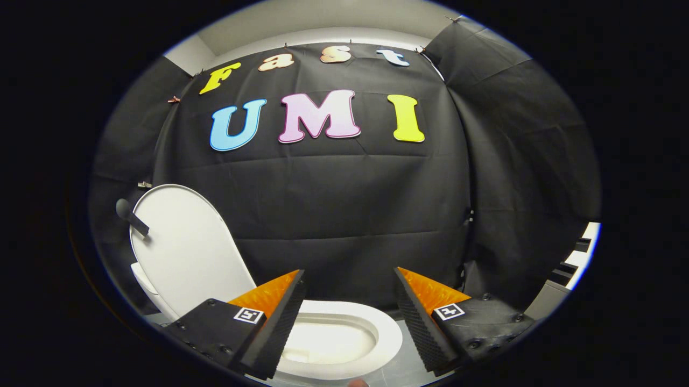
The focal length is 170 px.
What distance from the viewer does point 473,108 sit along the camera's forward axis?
2.236 feet

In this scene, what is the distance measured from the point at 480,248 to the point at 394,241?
1.753 feet

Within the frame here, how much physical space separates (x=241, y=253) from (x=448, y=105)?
1.495 meters

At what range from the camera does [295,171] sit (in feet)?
2.285

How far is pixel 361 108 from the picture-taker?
0.731m

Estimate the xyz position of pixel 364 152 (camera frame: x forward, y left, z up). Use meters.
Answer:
(0.733, -0.066, 0.213)

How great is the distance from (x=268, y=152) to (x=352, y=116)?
1.375ft

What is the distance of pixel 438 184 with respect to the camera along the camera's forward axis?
2.566 ft

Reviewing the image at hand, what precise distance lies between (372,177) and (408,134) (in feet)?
1.038

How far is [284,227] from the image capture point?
69.5 centimetres

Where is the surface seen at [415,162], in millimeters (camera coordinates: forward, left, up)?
(765, -313, 179)

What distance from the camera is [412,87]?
2.523ft

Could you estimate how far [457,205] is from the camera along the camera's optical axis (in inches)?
31.46

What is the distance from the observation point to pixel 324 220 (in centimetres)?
71.8

